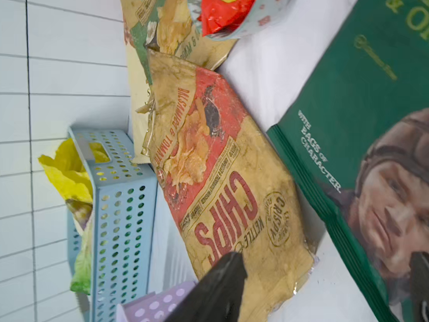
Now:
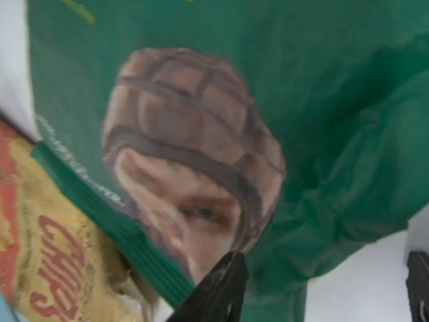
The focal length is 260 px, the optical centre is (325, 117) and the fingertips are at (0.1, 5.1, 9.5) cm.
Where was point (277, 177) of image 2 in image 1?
out of view
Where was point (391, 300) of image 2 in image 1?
out of view
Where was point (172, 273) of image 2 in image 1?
[353, 253]
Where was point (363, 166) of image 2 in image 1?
out of view
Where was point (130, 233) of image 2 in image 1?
[327, 212]
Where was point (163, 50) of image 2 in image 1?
out of view
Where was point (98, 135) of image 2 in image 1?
[366, 145]
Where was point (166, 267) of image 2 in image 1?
[352, 247]
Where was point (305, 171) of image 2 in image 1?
out of view
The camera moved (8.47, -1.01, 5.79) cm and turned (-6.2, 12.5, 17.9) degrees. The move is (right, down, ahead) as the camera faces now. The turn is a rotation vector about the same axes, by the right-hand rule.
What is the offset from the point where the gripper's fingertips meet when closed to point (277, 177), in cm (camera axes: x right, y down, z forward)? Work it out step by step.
Match in image 1: out of view, so can't triangulate
Depth ≈ 9.2 cm
Right of the camera = (x − centre x) × depth ÷ focal length = (277 − 325) × 9.2 ÷ 260 = -1.7 cm
Down from the camera = (y − centre y) × depth ÷ focal length = (177 − 117) × 9.2 ÷ 260 = 2.1 cm
Offset = (right, down, depth) − fingertips = (-1.7, 2.1, 9.2) − (0.1, 5.1, 9.5) = (-1.8, -3.0, -0.3) cm
Would closing now pinch that exact spot? no
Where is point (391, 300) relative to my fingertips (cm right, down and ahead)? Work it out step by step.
Match in image 1: out of view, so can't triangulate
Depth ≈ 10.3 cm
Right of the camera ≈ 2.6 cm
Down from the camera ≈ 6.8 cm
Offset = (right, down, depth) − fingertips = (2.6, 6.8, 10.3) − (0.1, 5.1, 9.5) = (2.5, 1.7, 0.8) cm
Would closing now pinch that exact spot? no
